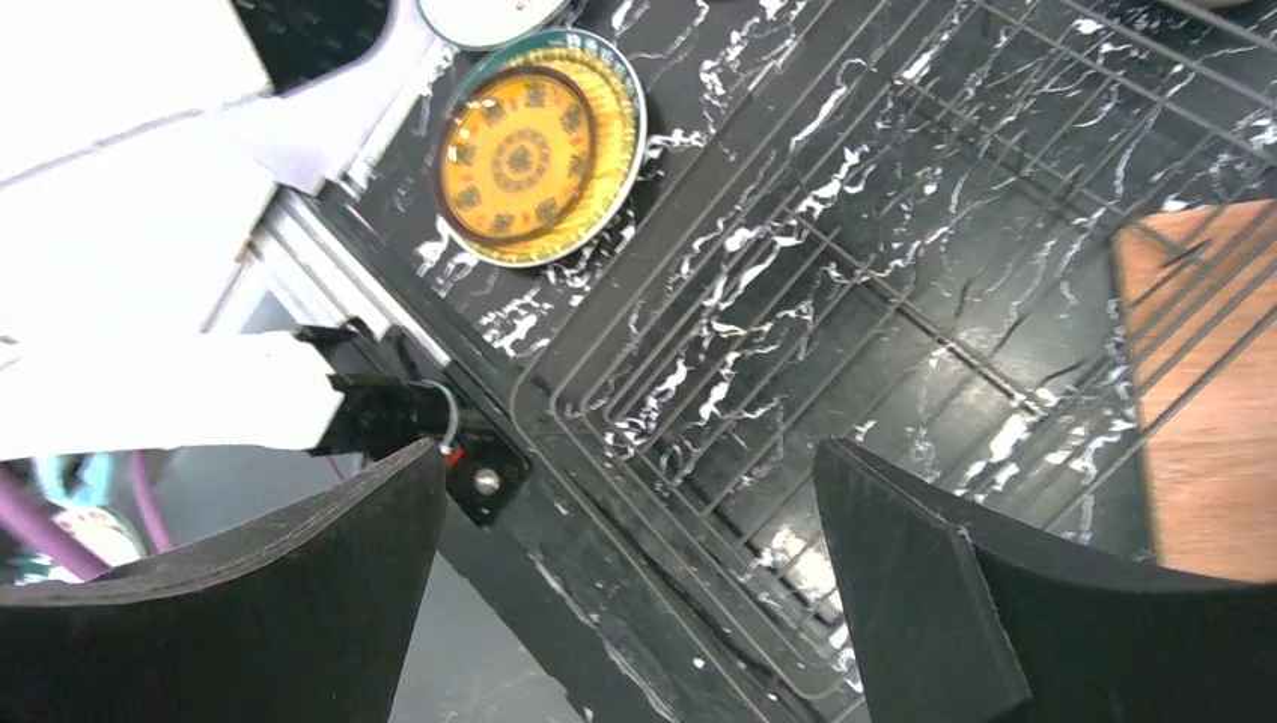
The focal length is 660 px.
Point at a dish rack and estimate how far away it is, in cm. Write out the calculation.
Position in the image: (871, 302)
Edges: (723, 127), (1139, 462)
Size in the image = √((1139 - 723)² + (462 - 127)²) = 534 px
Physical size ≈ 34.3 cm
Distance = focal length · physical size / size in the image = 660 · 34.3 / 534 = 42.4 cm
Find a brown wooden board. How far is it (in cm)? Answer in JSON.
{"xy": [1212, 451], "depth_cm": 34.1}
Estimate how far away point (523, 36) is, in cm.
54.2
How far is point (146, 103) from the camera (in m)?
0.240
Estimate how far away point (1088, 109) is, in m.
0.395
